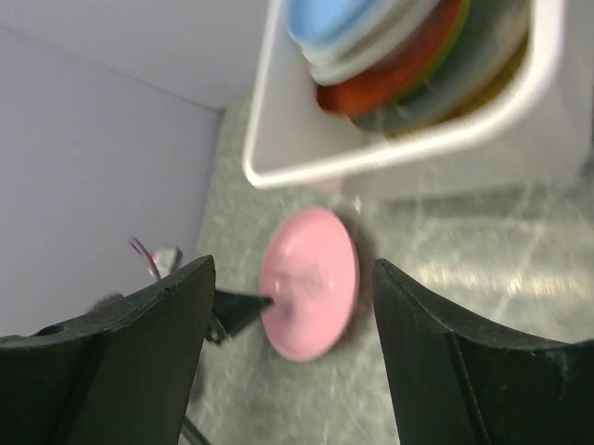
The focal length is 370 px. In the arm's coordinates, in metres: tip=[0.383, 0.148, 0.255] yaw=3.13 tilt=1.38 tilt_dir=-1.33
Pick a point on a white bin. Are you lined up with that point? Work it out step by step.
White bin: at (526, 136)
Going straight down, the gripper lands at: (537, 314)
Gap right in the image: about 0.058 m, after correcting for the viewing angle (in raw pixels, the point is left of the landing spot)
Gap up in the image: about 0.087 m
Image right, in the arm's axes = (cos(yaw), sin(yaw)) = (cos(3.13), sin(3.13)) = (-1.000, 0.012)
Image up, in the arm's axes = (-sin(yaw), cos(yaw)) = (-0.012, -1.000)
Move = gap right * image right + gap up * image up = 0.058 * (-1.000, 0.012) + 0.087 * (-0.012, -1.000) = (-0.059, -0.086) m
Goal = tip + move = (0.383, 0.148) + (-0.059, -0.086) = (0.324, 0.062) m
Length of the move = sqrt((-0.059)^2 + (-0.086)^2) = 0.104 m
Lined up (within 0.02 m)? 0.104 >= 0.02, so no
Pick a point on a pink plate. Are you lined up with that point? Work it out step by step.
Pink plate: at (310, 268)
Going straight down, the gripper lands at: (537, 314)
Gap right in the image: about -0.275 m
Gap up in the image: about 0.092 m
Image right, in the arm's axes = (cos(yaw), sin(yaw)) = (cos(3.13), sin(3.13)) = (-1.000, 0.012)
Image up, in the arm's axes = (-sin(yaw), cos(yaw)) = (-0.012, -1.000)
Move = gap right * image right + gap up * image up = -0.275 * (-1.000, 0.012) + 0.092 * (-0.012, -1.000) = (0.274, -0.095) m
Goal = tip + move = (0.383, 0.148) + (0.274, -0.095) = (0.657, 0.053) m
Length of the move = sqrt(0.274^2 + (-0.095)^2) = 0.290 m
Lined up (within 0.02 m)? 0.290 >= 0.02, so no
